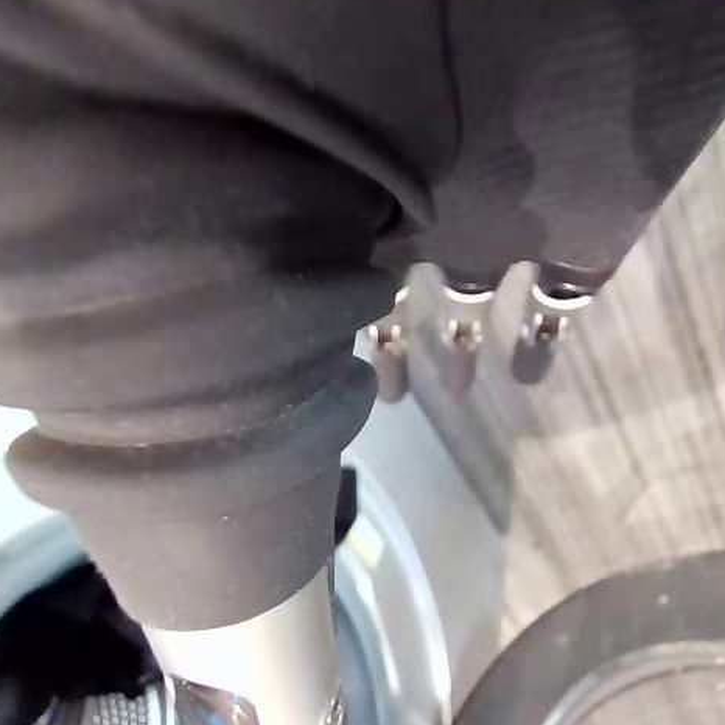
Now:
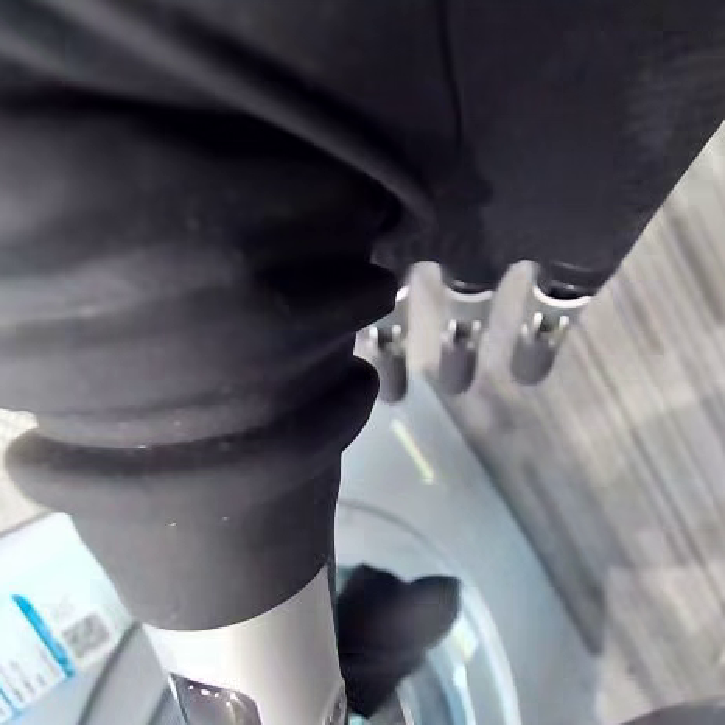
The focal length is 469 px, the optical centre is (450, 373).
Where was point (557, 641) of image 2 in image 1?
[471, 528]
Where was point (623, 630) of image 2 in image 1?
[530, 503]
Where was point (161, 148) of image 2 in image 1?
on the gripper
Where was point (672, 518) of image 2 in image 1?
[591, 377]
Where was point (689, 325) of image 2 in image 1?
hidden
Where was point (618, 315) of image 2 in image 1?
hidden
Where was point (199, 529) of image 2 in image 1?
on the gripper
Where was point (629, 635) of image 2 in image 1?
[536, 507]
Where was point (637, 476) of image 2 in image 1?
hidden
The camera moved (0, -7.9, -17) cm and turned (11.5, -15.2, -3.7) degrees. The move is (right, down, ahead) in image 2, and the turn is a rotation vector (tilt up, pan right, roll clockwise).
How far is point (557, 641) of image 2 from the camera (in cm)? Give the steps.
Match in image 1: (471, 528)
Lens distortion: small
Corrected for the turn = (471, 528) rotated by (-11.5, 15.2, 3.7) degrees = (594, 659)
Parallax in x = 594 - 557 = 37 px
Pixels from centre = 594 - 450 = 144 px
Depth = (focal length * move right - pixels from centre * move ahead) / parallax = (469 * 0 - 144 * (-17)) / 37 = (0 - (-2448)) / 37 = 2448 / 37 = 66.2 cm
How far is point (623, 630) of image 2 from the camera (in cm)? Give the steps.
Match in image 1: (530, 503)
Lens distortion: small
Corrected for the turn = (530, 503) rotated by (-11.5, 15.2, 3.7) degrees = (668, 640)
Parallax in x = 668 - 623 = 45 px
Pixels from centre = 668 - 450 = 218 px
Depth = (focal length * move right - pixels from centre * move ahead) / parallax = (469 * 0 - 218 * (-17)) / 45 = (0 - (-3706)) / 45 = 3706 / 45 = 82.4 cm
